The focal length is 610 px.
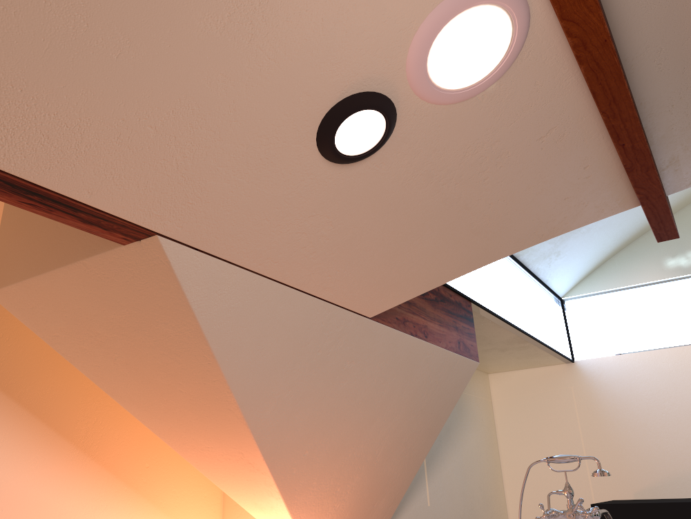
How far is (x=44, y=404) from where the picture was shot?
2.60 m

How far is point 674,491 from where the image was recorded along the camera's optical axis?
187 inches

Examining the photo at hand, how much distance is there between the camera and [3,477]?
2389 mm

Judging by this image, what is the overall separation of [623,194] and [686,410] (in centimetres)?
310

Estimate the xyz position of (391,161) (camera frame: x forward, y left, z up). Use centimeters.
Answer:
(182, -14, 29)

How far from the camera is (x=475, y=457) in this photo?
506cm

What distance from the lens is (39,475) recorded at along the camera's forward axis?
98.8 inches

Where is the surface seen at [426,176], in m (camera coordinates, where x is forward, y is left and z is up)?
(1.95, -0.26, 0.26)

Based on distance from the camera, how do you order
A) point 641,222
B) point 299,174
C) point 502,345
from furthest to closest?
point 641,222, point 502,345, point 299,174

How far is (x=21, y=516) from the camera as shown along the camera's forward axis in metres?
2.41

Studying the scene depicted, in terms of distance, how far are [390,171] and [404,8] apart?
0.51 metres

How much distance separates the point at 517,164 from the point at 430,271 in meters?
0.54

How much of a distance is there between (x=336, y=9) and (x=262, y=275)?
846mm

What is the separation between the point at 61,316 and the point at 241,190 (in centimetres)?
81

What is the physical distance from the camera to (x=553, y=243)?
481 cm

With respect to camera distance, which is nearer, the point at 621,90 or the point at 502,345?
the point at 621,90

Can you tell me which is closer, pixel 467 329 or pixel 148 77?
pixel 148 77

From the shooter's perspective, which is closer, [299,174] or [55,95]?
[55,95]

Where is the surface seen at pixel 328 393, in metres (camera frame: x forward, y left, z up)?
(2.44, 0.07, -0.54)

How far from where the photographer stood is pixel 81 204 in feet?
4.65

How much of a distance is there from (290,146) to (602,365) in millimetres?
4579

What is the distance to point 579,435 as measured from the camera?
17.2ft

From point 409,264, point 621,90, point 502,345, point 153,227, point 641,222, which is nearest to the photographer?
point 153,227
